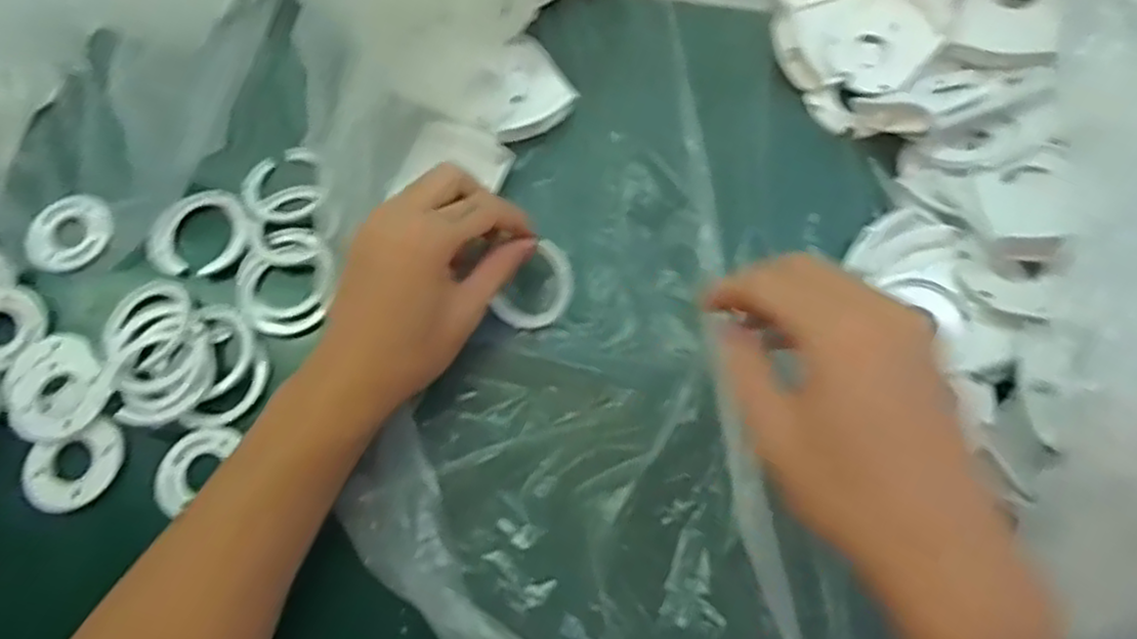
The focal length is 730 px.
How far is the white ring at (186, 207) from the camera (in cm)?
41.6
